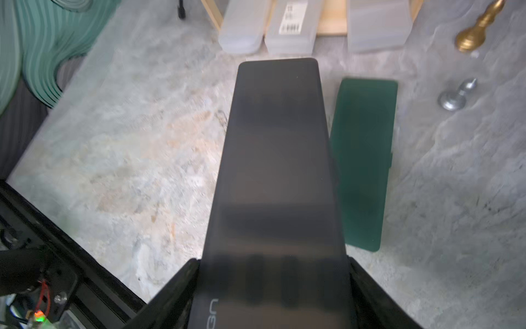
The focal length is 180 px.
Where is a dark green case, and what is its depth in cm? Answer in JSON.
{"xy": [366, 102], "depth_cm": 24.4}
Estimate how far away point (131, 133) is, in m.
0.366
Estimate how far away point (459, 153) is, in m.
0.224
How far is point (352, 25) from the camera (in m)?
0.270
